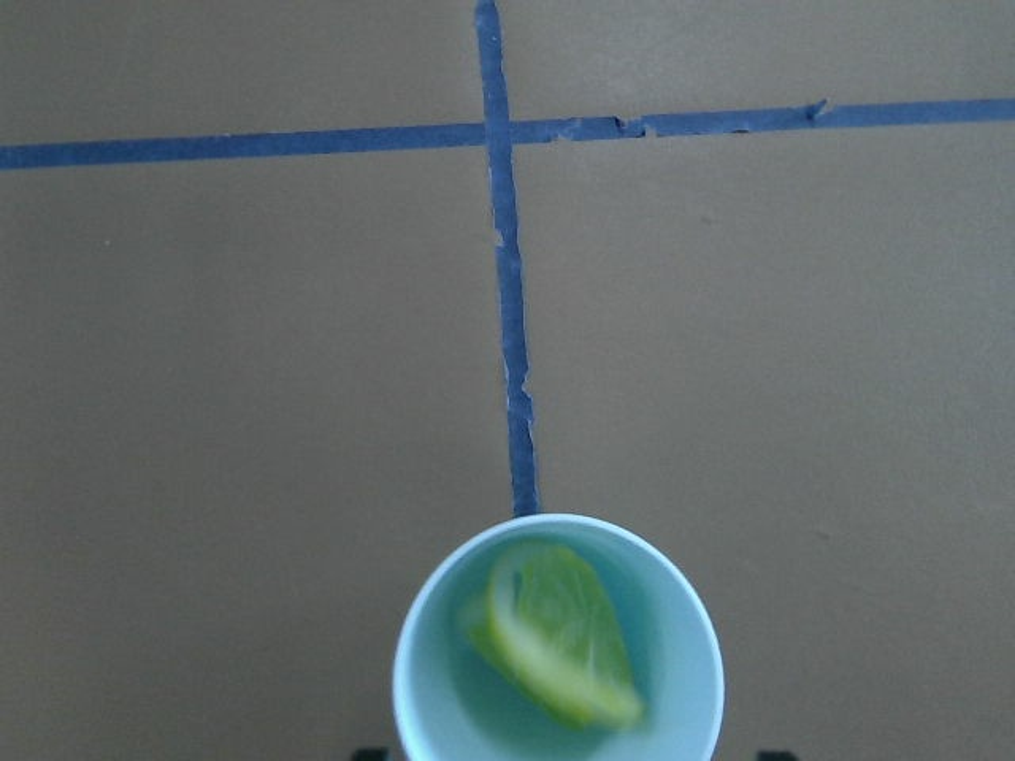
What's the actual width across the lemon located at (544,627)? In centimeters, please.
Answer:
3.8cm.
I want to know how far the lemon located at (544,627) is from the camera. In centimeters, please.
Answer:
21.8cm.
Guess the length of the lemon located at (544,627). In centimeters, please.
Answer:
5.7cm.
